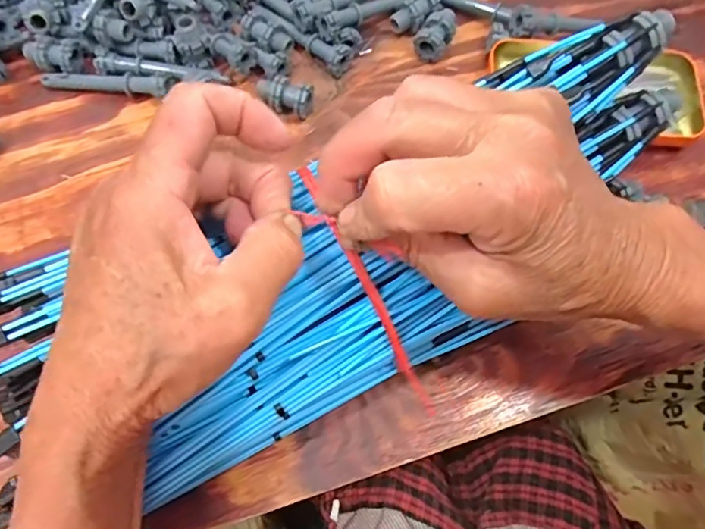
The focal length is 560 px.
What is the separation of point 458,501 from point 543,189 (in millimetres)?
439

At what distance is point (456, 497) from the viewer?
1.785ft

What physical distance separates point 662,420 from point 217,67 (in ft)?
2.098

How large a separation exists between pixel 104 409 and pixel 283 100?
265 millimetres

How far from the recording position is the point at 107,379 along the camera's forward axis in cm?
18.2

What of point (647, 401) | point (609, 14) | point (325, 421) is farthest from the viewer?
point (647, 401)

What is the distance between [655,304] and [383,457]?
164mm

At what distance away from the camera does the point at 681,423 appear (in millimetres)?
655

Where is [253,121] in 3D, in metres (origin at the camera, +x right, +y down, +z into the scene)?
(-0.039, -0.057, 0.222)

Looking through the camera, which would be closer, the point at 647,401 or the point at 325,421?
the point at 325,421

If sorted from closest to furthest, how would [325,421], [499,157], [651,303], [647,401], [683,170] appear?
[499,157] < [651,303] < [325,421] < [683,170] < [647,401]

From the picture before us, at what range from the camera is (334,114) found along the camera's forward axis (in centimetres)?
40.8

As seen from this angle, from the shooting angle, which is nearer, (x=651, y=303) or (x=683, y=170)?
(x=651, y=303)

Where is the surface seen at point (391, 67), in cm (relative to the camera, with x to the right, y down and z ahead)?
(2.9, -14.9, 42.2)

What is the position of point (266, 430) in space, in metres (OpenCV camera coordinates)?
(-0.042, 0.082, 0.274)

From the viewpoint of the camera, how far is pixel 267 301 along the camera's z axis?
0.194m

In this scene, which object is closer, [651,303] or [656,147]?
[651,303]

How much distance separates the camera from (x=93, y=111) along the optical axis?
406mm

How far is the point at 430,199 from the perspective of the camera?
0.591 feet

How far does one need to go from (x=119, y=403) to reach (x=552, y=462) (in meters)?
0.444

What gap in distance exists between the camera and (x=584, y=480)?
0.510 m

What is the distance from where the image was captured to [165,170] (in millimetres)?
193

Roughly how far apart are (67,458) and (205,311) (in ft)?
0.213
